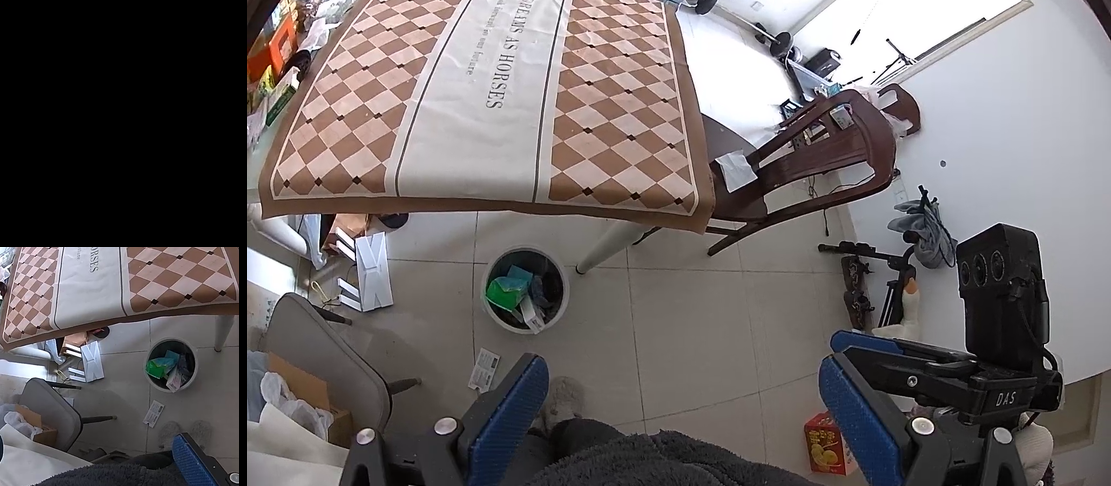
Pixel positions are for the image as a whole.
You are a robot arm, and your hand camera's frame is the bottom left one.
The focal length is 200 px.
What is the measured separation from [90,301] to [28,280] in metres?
0.35

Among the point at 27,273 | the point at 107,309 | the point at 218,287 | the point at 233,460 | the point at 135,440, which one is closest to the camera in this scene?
the point at 218,287

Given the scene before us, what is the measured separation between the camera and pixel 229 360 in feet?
3.27

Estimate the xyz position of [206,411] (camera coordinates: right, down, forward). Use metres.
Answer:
(0.468, 0.228, 1.004)

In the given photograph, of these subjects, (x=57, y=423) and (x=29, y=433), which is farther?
(x=57, y=423)

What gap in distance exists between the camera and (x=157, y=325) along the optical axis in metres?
1.20

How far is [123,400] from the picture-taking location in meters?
1.21

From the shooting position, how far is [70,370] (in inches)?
49.18

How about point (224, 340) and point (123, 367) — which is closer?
point (224, 340)

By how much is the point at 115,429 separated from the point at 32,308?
0.85 m

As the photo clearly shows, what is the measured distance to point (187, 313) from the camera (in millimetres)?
496

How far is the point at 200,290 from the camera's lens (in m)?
0.44

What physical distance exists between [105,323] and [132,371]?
67.0 centimetres

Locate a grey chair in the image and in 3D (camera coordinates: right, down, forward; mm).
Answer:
(52, 412), at (-309, 215, 903)

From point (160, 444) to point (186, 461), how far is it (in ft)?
3.48

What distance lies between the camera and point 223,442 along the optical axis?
3.052 ft

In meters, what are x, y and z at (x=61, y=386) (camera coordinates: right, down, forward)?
(-0.360, 0.121, 1.236)

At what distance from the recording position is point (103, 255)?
0.57 metres
